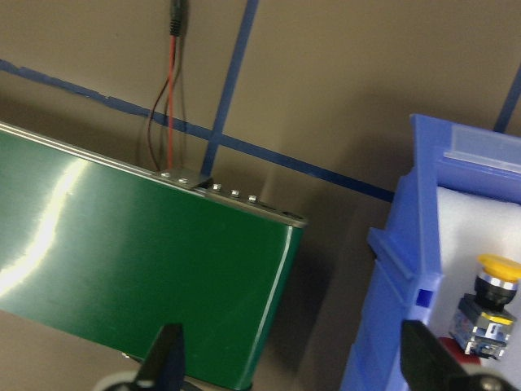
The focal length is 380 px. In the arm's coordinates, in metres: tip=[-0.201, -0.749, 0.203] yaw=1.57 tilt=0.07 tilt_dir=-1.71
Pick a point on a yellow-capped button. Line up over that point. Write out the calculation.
Yellow-capped button: pixel (490, 303)
Where the gripper would land: (290, 252)
Offset right in the picture ≈ 0.158 m
Offset up in the picture ≈ -0.047 m
Picture right, in the arm's axes = (cos(yaw), sin(yaw)) = (cos(1.57), sin(1.57)) = (0.001, 1.000)
Picture up, in the arm's axes = (-sin(yaw), cos(yaw)) = (-1.000, 0.001)
Move = offset right · picture right + offset up · picture up = 0.158 · (0.001, 1.000) + (-0.047) · (-1.000, 0.001) = (0.047, 0.158) m
Target = tip + move = (-0.201, -0.749) + (0.047, 0.158) = (-0.154, -0.591) m
Length of the move = √(0.047² + 0.158²) = 0.165 m
Lined up before the move (within 0.02 m)? 0.165 ≥ 0.02, so no
